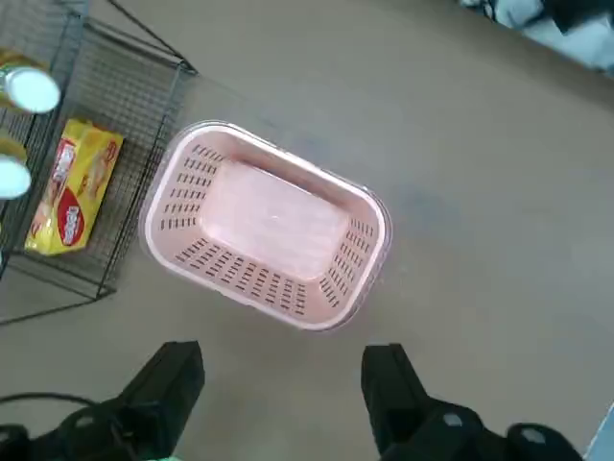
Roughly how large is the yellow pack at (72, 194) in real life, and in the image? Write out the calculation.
Actual size ≈ 19.7 cm
Edge pixels: (52, 253), (95, 127)
Size in pixels = sqrt((95 - 52)^2 + (253 - 127)^2) = 133 px
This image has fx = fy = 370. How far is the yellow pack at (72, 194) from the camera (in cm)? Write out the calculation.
Depth = focal length * actual size / size in pixels = 370 * 19.7 / 133 = 54.8 cm
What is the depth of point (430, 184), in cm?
63.3
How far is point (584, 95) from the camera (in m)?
0.624
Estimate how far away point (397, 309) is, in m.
0.655
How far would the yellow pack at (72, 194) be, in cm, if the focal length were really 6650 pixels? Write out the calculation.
Depth = focal length * actual size / size in pixels = 6650 * 19.7 / 133 = 985.0 cm
